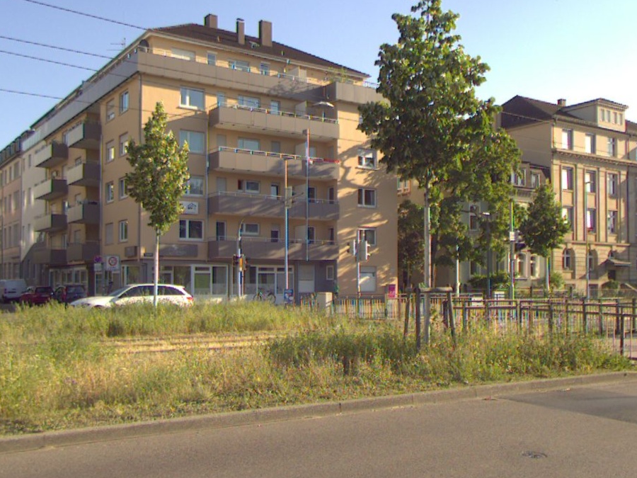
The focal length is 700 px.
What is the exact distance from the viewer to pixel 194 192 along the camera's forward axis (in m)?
45.1

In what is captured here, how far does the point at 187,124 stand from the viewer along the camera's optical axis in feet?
148

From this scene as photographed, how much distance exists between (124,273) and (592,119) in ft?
161

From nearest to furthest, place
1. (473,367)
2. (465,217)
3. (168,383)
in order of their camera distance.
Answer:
1. (168,383)
2. (473,367)
3. (465,217)

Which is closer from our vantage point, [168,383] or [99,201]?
[168,383]

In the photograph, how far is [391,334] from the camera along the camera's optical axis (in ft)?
36.5

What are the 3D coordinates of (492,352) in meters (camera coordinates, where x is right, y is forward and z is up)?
(2.65, 10.66, -1.66)

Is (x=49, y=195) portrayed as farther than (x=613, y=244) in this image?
No

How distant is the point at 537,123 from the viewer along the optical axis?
6706 cm

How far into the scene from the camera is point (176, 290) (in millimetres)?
26544

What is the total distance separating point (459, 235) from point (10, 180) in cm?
4885

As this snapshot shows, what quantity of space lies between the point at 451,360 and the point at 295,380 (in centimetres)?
269

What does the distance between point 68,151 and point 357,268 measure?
25066 millimetres

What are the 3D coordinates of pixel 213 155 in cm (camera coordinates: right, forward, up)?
(-679, 4479, 517)

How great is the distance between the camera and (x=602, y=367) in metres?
9.95

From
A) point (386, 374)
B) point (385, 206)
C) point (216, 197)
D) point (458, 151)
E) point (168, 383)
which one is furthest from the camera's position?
point (385, 206)

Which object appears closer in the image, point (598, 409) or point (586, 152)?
point (598, 409)

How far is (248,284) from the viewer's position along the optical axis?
155 ft

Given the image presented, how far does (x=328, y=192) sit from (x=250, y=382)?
48.2m

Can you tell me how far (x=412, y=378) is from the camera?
8841mm

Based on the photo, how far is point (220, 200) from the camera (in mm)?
44365

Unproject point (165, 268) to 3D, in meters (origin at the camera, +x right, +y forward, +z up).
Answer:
(-10.02, 45.18, -1.82)

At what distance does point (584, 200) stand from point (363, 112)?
63.1m
